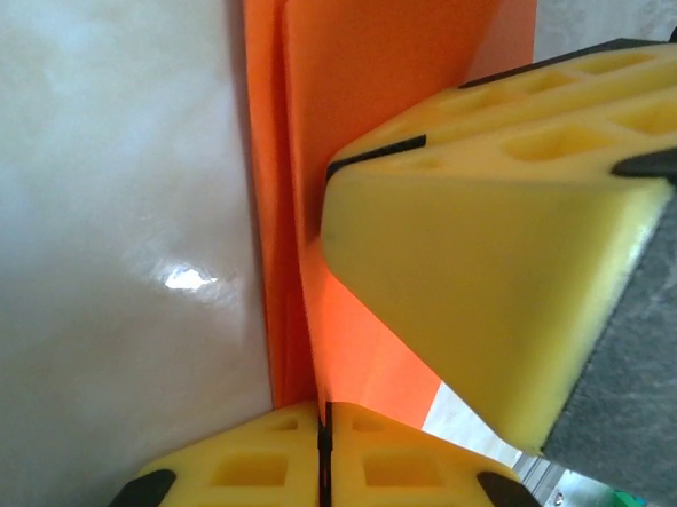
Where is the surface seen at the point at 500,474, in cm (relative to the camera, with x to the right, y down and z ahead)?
(2.3, 3.1, 6.4)

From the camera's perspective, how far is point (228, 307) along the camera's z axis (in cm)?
7.1

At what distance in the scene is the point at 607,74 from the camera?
7.2cm

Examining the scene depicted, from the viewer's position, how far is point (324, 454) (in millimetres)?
79

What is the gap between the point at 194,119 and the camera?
0.060m

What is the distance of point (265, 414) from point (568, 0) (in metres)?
0.143

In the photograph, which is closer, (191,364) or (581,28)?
(191,364)

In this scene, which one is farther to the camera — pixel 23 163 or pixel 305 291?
pixel 305 291

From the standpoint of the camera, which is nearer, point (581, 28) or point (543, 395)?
point (543, 395)

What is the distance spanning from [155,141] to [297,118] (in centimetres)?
2.2

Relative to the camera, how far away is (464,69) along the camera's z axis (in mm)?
100

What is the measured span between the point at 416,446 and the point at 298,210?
42 millimetres

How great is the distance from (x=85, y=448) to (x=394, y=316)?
46mm

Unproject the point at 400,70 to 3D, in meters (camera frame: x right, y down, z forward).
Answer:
(0.011, -0.034, 0.084)

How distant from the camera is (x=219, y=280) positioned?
69mm

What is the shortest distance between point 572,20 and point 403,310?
13.0 centimetres

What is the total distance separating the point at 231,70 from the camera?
0.203 ft

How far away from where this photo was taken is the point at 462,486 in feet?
0.199

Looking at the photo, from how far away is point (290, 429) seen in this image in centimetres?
7.8

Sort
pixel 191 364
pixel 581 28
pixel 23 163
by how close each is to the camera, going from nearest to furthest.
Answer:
pixel 23 163
pixel 191 364
pixel 581 28

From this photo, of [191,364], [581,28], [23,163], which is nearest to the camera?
[23,163]

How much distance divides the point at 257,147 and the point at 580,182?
0.140ft

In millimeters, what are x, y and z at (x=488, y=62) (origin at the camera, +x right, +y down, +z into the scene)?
(35, -45, 107)
